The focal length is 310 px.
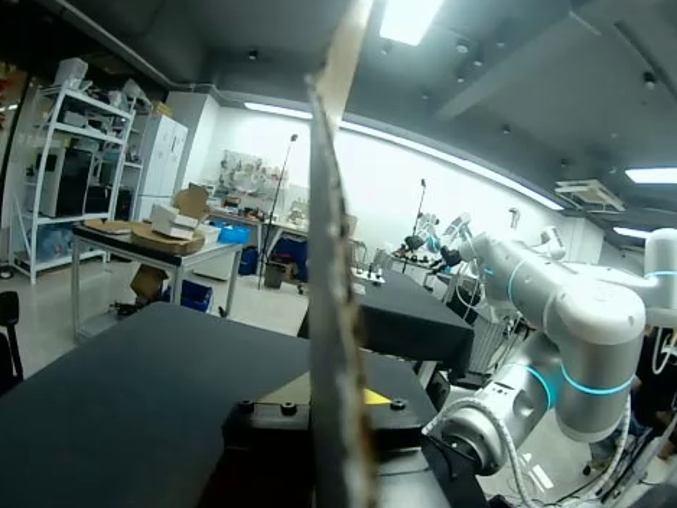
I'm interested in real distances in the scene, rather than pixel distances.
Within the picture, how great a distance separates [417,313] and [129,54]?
4.00 meters

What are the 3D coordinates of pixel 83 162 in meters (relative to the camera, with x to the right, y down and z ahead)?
(-2.321, -0.887, 1.960)

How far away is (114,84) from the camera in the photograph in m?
2.60

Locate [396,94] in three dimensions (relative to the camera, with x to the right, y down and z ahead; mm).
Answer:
(924, -2489, 4222)

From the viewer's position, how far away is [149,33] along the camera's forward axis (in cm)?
222.5

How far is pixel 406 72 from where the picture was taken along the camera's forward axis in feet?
11.56

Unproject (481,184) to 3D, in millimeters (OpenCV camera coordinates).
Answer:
(2628, -1298, 5049)

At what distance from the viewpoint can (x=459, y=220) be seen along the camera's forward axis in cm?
219.0

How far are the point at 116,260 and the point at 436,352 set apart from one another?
139.34 inches

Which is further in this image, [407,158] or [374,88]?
[407,158]

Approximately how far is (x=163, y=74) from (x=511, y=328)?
4.98 m

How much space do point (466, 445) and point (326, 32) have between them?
12.854 feet

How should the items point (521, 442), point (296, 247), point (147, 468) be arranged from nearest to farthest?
point (147, 468) → point (521, 442) → point (296, 247)

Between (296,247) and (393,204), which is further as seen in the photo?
(393,204)

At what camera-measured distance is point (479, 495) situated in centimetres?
30.0

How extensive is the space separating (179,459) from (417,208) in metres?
5.03

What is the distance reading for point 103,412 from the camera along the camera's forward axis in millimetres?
278

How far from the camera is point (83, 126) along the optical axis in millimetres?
1831

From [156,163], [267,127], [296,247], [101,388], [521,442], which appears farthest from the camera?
[267,127]

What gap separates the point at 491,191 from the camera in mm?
5073

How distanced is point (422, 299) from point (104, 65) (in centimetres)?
479.6

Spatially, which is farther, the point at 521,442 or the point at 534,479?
the point at 534,479

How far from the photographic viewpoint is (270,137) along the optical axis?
469.0cm
